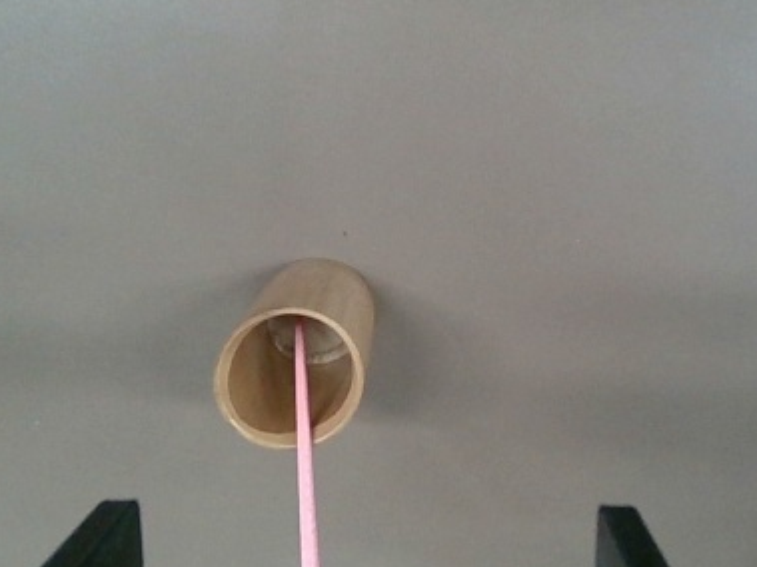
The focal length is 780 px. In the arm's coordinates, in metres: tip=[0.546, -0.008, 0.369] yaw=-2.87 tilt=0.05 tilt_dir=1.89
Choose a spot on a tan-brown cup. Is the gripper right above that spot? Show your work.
Tan-brown cup: pixel (324, 290)
Spot straight below the gripper: (405, 240)
Error right in the picture ~ -0.048 m
Error up in the picture ~ -0.018 m
Picture right, in the arm's axes = (cos(yaw), sin(yaw)) = (cos(-2.87), sin(-2.87)) = (-0.963, -0.268)
Picture up, in the arm's axes = (-sin(yaw), cos(yaw)) = (0.268, -0.963)
Move = error right * picture right + error up * picture up = -0.048 * (-0.963, -0.268) + (-0.018) * (0.268, -0.963) = (0.041, 0.030) m
Goal = tip + move = (0.546, -0.008) + (0.041, 0.030) = (0.587, 0.022) m
Distance to move = sqrt(0.041**2 + 0.030**2) = 0.051 m
Lined up (within 0.02 m)? 0.051 >= 0.02, so no
